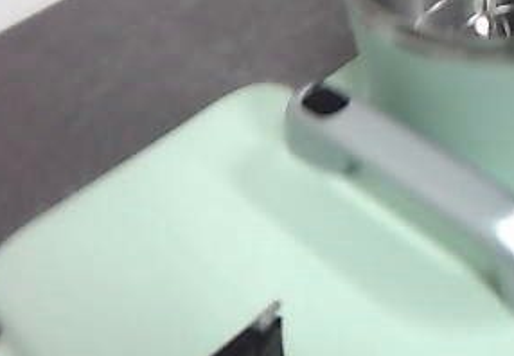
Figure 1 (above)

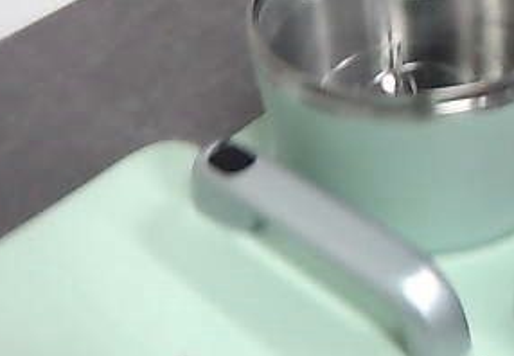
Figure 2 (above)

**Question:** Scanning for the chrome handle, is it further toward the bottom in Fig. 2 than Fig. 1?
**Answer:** Yes

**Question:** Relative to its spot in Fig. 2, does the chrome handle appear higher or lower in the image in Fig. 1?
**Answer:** Higher

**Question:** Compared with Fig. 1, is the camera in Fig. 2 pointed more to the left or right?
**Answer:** Right

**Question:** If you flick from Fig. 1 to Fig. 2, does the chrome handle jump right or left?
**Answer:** Left

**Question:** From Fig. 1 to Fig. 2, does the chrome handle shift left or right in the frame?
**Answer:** Left

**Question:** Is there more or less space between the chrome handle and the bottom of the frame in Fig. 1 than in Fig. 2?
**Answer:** More

